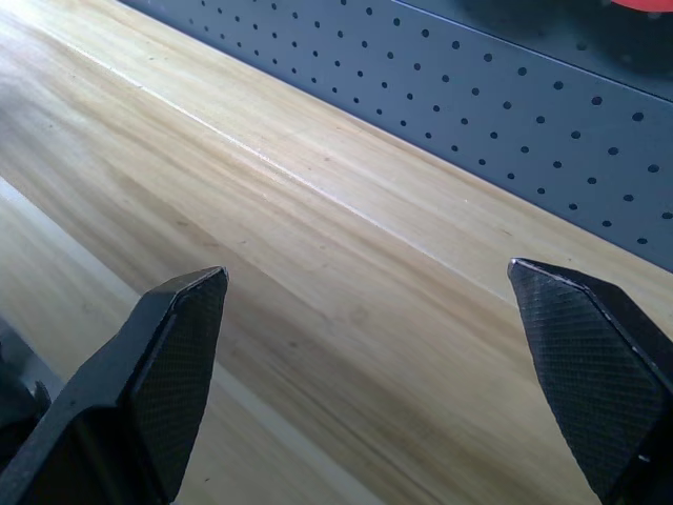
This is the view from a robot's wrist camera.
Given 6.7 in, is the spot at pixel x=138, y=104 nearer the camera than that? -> nope
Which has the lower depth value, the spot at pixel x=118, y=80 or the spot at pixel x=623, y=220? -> the spot at pixel x=623, y=220
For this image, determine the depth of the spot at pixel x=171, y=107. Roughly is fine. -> about 14 in
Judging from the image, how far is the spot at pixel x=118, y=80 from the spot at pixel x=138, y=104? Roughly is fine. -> about 2 in
